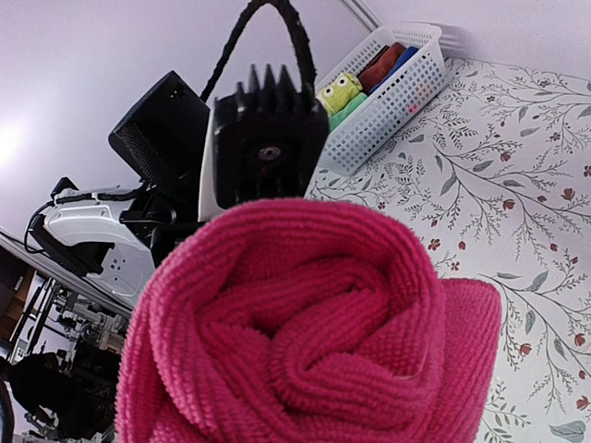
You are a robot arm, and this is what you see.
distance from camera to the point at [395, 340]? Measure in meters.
0.053 metres

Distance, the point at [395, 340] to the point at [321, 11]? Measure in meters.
0.746 metres

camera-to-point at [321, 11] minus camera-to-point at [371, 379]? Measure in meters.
0.560 metres

